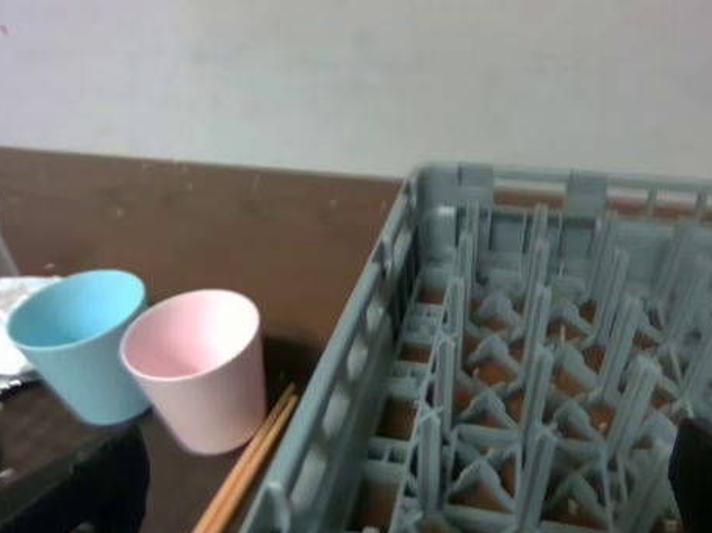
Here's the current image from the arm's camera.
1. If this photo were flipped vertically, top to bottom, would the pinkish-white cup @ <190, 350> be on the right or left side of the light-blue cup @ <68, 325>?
right
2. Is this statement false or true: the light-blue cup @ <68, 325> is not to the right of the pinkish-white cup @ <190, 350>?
true
